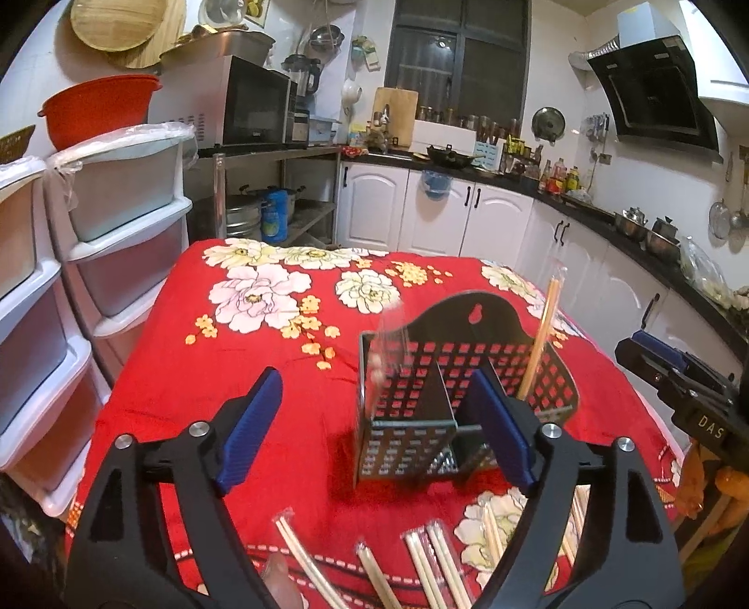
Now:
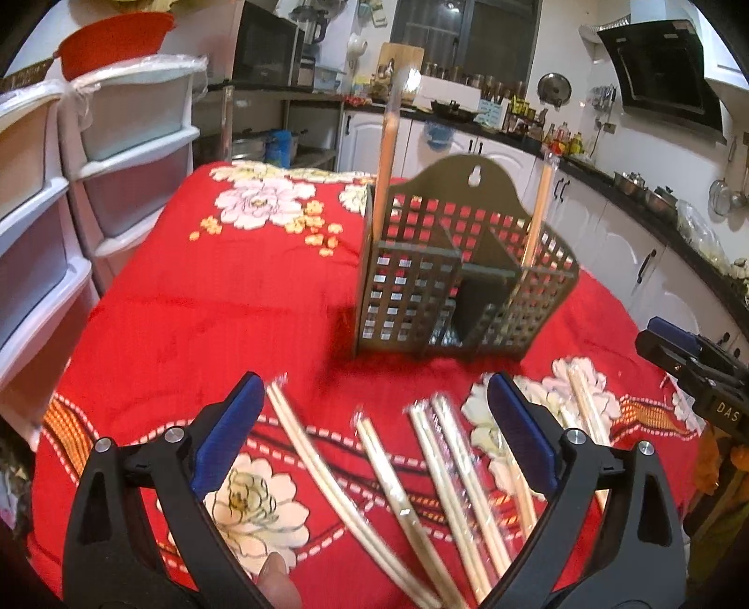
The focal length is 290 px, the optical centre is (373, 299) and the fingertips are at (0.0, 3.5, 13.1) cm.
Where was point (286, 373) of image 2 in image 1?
[291, 508]
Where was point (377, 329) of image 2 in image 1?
[376, 467]
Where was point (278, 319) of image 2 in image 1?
[279, 454]
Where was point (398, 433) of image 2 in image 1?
[395, 557]
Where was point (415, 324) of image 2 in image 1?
[412, 463]
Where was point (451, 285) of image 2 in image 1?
[445, 441]
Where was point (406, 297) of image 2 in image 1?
[402, 448]
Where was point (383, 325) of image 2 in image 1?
[381, 465]
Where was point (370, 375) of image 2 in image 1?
[370, 506]
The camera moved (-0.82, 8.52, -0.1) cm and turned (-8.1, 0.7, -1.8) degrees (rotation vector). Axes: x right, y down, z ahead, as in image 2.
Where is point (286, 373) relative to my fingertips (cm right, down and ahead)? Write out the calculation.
Match in image 1: (291, 508)
Lens distortion: too large to triangulate
Depth ≈ 20.9 cm
Right of the camera ≈ -6.7 cm
Down from the camera ≈ 5.7 cm
Offset = (right, down, depth) - fingertips = (-6.7, 5.7, 20.9) - (0.0, 3.5, 13.1) = (-6.7, 2.2, 7.8) cm
Is that point where the fingertips would close? no
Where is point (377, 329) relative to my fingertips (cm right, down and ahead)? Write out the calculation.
Match in image 1: (376, 467)
Lens distortion: too large to triangulate
Depth ≈ 22.5 cm
Right of the camera = (x - centre x) * depth / focal length = (377 - 373) * 22.5 / 290 = 0.3 cm
Down from the camera = (y - centre y) * depth / focal length = (329 - 299) * 22.5 / 290 = 2.3 cm
Offset = (right, down, depth) - fingertips = (0.3, 2.3, 22.5) - (0.0, 3.5, 13.1) = (0.3, -1.2, 9.4) cm
Is that point where the fingertips would close? no
